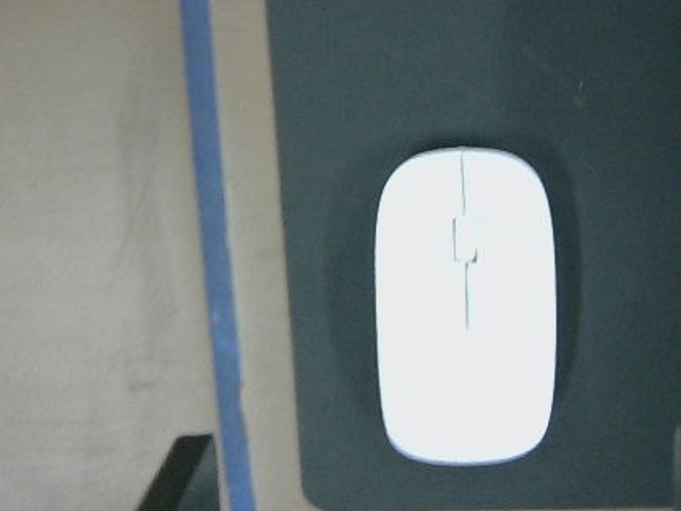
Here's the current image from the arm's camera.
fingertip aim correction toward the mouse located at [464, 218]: 1.2 cm right / 3.8 cm up
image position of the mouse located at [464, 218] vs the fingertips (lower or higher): higher
